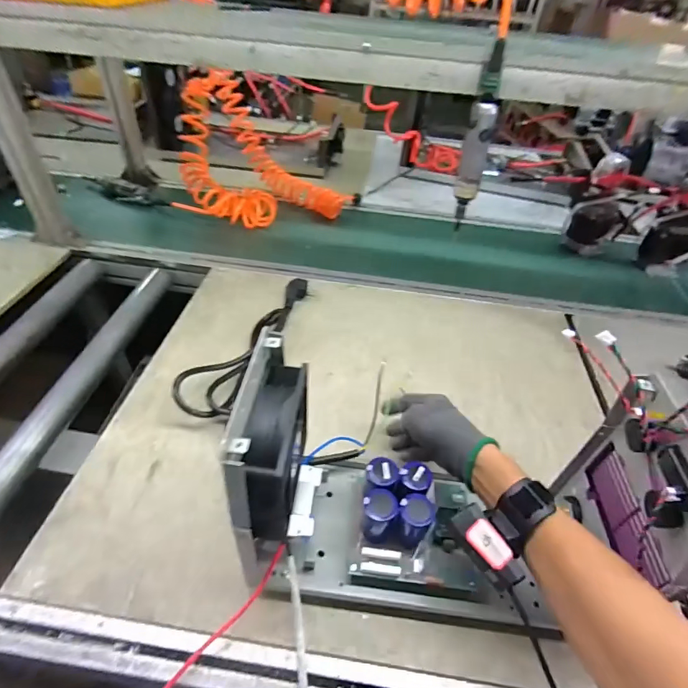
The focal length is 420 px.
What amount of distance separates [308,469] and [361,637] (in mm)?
170

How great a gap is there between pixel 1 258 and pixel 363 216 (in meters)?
0.771

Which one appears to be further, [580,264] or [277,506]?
[580,264]

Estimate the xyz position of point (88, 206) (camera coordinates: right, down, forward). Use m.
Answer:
(-0.682, -0.367, 1.115)

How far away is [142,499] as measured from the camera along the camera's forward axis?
500mm

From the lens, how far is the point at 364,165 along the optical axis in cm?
143.0

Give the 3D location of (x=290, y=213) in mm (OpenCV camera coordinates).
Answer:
(-136, -334, 1068)

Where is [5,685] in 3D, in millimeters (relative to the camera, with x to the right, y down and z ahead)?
(-529, 535, 656)

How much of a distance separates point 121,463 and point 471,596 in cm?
43.5

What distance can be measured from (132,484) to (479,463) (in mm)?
408

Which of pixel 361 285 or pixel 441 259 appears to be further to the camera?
pixel 441 259

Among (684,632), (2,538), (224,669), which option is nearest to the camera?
(684,632)

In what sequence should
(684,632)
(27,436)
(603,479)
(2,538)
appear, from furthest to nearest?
(2,538) > (27,436) > (603,479) > (684,632)

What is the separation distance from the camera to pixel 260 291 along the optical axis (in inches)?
32.17

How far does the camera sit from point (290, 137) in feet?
4.701

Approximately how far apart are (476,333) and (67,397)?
0.672m

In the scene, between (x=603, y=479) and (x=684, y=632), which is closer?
(x=684, y=632)

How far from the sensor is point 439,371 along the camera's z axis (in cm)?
66.2

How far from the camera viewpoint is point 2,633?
1.324ft

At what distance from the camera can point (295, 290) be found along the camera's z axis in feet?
2.496

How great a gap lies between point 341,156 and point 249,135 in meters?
0.372

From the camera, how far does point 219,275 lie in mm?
828

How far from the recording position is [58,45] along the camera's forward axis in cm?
66.0
